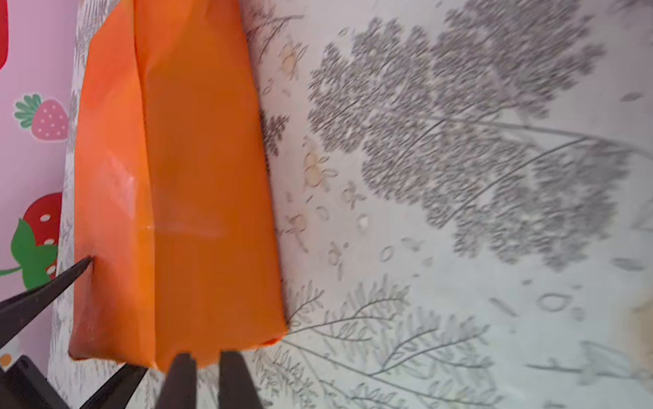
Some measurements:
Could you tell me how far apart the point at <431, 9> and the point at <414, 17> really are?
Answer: about 0.7 cm
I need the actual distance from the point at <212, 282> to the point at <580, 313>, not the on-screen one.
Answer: about 13.8 cm
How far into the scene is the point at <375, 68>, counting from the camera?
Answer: about 21.0 cm
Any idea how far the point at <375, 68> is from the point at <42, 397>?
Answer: about 23.8 cm
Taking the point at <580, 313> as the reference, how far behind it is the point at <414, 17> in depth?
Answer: about 3.3 cm
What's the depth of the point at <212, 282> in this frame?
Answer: about 22.2 cm
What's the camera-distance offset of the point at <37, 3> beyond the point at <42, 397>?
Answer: about 37.4 cm
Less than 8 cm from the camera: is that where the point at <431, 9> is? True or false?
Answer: false
